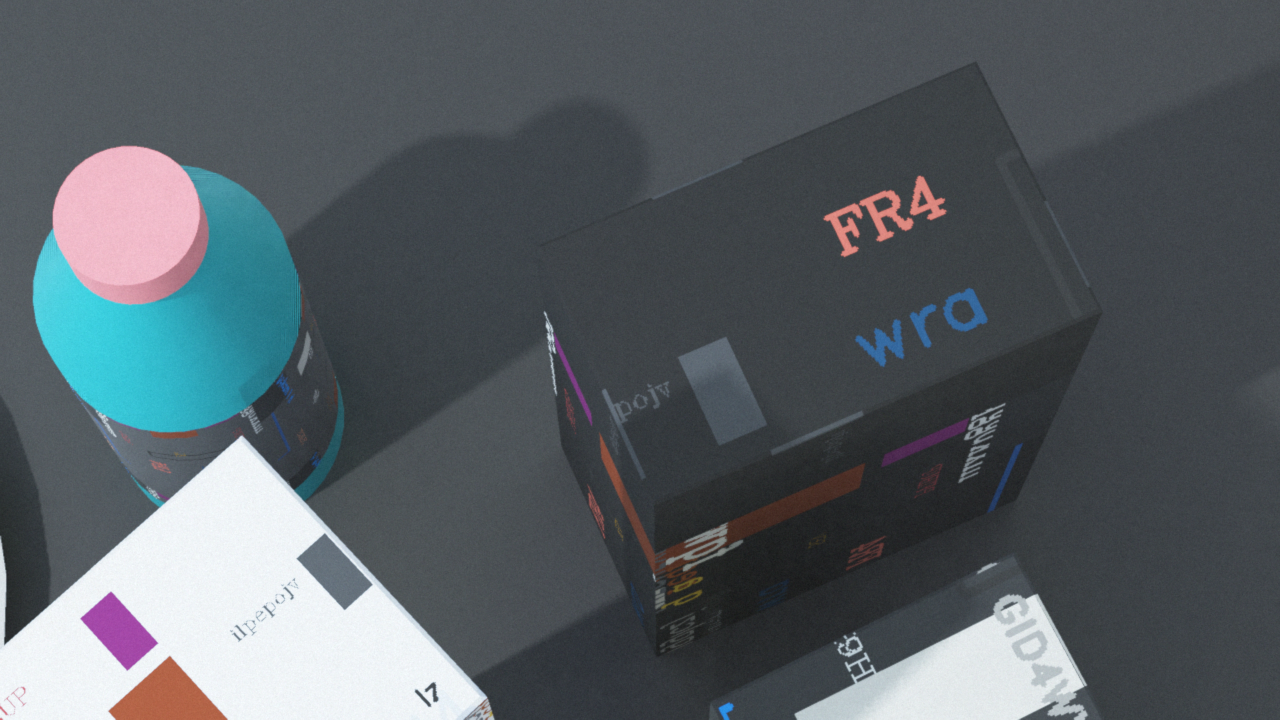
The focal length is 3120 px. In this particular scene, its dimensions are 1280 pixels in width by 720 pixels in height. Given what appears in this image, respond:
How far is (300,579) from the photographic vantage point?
494mm

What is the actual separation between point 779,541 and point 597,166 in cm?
14.6

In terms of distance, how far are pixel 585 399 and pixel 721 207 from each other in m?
0.06

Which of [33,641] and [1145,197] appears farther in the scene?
[1145,197]

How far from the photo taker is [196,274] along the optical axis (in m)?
0.65

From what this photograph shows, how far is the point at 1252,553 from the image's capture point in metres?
0.78

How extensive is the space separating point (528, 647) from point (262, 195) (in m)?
0.14

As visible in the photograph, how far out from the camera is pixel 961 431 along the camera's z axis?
67.7 centimetres

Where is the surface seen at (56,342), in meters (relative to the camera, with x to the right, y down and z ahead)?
(-0.126, -0.004, 0.674)

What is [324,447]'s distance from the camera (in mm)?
769

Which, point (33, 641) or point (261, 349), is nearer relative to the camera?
point (33, 641)

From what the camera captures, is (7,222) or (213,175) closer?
(213,175)

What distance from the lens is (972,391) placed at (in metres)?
0.65

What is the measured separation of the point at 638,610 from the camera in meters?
0.77

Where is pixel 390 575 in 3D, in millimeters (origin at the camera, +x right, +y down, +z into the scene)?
(-62, 54, 779)

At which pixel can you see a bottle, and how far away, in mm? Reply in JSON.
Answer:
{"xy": [184, 323], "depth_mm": 657}

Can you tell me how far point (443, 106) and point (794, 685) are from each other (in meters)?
0.25

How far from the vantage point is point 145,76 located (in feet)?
2.68
